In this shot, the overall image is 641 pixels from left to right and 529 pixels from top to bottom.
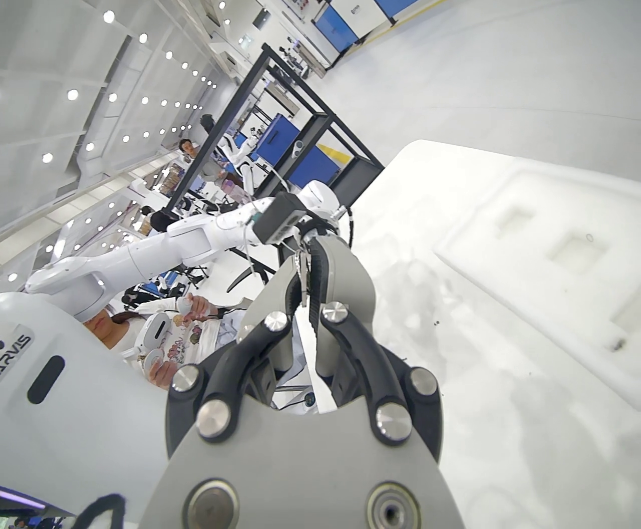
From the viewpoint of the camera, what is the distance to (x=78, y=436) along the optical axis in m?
0.30

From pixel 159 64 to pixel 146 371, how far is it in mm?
6255

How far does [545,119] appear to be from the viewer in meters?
0.99

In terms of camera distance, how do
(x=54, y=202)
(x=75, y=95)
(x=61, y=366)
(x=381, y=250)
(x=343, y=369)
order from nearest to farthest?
(x=343, y=369) → (x=61, y=366) → (x=381, y=250) → (x=75, y=95) → (x=54, y=202)

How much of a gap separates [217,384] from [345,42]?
658.3cm

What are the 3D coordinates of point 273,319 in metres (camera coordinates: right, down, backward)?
(-0.014, 0.022, -0.085)

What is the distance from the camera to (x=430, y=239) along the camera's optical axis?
477 mm

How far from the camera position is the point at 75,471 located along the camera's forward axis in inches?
10.93

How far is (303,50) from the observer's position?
518.3 centimetres

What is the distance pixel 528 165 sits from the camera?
0.34 m

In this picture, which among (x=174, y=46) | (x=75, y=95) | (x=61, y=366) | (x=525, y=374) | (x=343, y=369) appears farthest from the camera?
(x=174, y=46)

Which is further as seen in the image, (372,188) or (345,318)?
(372,188)

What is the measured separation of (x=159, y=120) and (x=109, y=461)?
6.95 metres

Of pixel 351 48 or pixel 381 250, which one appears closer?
pixel 381 250

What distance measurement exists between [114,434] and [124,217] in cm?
648.2

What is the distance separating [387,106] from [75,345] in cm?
284.4

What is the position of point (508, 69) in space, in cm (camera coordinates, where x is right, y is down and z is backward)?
(120.9, -114.9, -130.5)

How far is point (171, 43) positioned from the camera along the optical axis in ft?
14.69

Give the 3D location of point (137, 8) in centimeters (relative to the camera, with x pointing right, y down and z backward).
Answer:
(-264.0, -379.4, -319.9)

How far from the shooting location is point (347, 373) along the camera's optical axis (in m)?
0.08

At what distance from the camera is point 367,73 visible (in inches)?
134.56

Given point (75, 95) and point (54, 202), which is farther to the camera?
point (54, 202)

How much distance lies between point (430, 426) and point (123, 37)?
5631 millimetres
